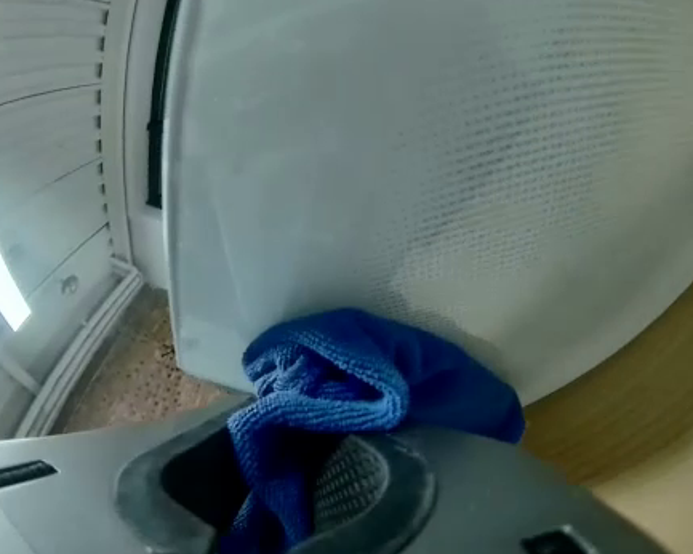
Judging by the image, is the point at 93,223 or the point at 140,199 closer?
the point at 93,223

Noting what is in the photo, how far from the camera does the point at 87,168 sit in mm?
1324

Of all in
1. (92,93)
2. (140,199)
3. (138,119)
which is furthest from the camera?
(140,199)

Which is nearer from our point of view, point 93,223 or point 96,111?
point 96,111

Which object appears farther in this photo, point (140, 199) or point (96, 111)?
point (140, 199)

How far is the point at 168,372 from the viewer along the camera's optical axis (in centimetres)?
213.2

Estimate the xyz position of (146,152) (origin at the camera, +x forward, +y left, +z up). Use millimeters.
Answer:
(1868, 2094, 1406)

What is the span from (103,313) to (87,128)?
1.930 m

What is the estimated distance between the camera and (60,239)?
121.3cm

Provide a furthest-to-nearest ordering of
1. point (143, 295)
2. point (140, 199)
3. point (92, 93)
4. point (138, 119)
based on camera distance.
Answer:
1. point (143, 295)
2. point (140, 199)
3. point (138, 119)
4. point (92, 93)

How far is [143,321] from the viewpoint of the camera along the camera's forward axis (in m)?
2.332

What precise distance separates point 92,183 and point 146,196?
73.2cm

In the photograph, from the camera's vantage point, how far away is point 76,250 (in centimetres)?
147.1

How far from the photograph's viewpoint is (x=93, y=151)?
132.9cm

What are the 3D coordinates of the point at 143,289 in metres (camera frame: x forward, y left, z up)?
(2.615, 2.818, -0.178)

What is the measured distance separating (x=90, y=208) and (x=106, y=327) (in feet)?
4.547

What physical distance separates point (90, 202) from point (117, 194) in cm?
31.8

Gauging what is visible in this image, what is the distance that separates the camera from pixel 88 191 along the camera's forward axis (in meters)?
1.442

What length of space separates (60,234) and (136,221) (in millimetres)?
938

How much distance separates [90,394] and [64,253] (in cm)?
152.2

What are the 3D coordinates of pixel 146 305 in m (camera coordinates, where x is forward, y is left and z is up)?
(2.502, 2.637, -0.393)

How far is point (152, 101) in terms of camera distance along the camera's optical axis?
1615 millimetres

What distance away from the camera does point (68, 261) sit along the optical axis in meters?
1.385
